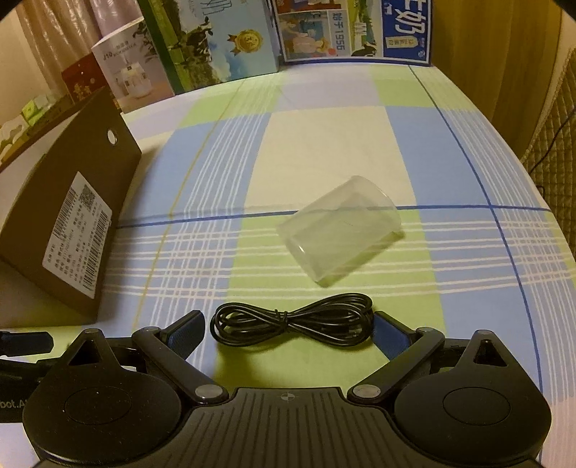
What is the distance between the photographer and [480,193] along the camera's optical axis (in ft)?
0.64

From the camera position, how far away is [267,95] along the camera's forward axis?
0.34 meters

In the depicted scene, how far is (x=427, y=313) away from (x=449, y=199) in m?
0.11

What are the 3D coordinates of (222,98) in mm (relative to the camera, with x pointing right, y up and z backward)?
(-102, 237, -368)

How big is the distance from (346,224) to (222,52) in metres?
0.39

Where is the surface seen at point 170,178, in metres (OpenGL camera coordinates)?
(-0.129, 0.079, -0.272)

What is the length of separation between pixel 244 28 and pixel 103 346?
0.47 m

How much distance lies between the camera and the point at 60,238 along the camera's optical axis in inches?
6.20

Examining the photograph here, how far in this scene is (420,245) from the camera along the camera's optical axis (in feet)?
0.59

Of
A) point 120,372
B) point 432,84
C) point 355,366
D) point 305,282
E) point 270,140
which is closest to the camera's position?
point 120,372

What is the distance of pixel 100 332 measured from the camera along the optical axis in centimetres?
7.5

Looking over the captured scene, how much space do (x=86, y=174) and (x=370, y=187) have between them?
0.26 m

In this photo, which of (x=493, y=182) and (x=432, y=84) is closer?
(x=493, y=182)

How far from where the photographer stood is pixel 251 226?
213 millimetres

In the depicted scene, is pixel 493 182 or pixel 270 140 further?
pixel 270 140

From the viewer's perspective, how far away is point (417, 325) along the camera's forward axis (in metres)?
0.15

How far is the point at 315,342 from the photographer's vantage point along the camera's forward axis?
14.8 cm

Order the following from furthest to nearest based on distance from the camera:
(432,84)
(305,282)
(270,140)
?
(432,84), (270,140), (305,282)

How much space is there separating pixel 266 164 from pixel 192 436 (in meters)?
0.24

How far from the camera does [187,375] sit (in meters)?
0.06

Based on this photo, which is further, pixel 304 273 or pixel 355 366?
pixel 304 273

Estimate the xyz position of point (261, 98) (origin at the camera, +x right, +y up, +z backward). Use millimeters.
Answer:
(-37, 217, -343)

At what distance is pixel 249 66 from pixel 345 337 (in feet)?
1.48
